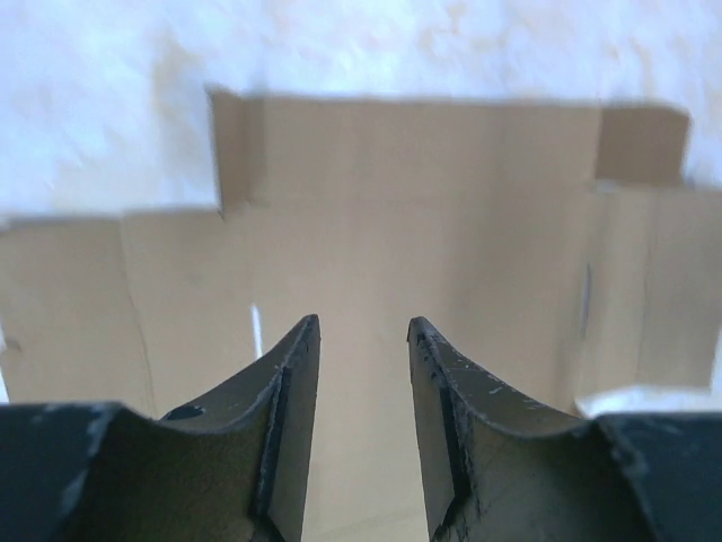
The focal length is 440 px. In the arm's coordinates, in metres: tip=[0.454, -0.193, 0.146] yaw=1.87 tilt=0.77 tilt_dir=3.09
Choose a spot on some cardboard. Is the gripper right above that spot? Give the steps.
Cardboard: at (372, 215)
Going straight down, the gripper lands at: (305, 270)
Gap right in the image ≈ 0.044 m
Gap up in the image ≈ 0.033 m
Image right, in the arm's axes = (cos(yaw), sin(yaw)) = (cos(1.87), sin(1.87)) = (-0.295, 0.956)
Image up, in the arm's axes = (-sin(yaw), cos(yaw)) = (-0.956, -0.295)
Move = gap right * image right + gap up * image up = 0.044 * (-0.295, 0.956) + 0.033 * (-0.956, -0.295) = (-0.045, 0.032) m
Goal = tip + move = (0.454, -0.193) + (-0.045, 0.032) = (0.409, -0.161) m
Distance to move = sqrt((-0.045)^2 + 0.032^2) = 0.055 m
Lined up (within 0.02 m)? 0.055 >= 0.02, so no
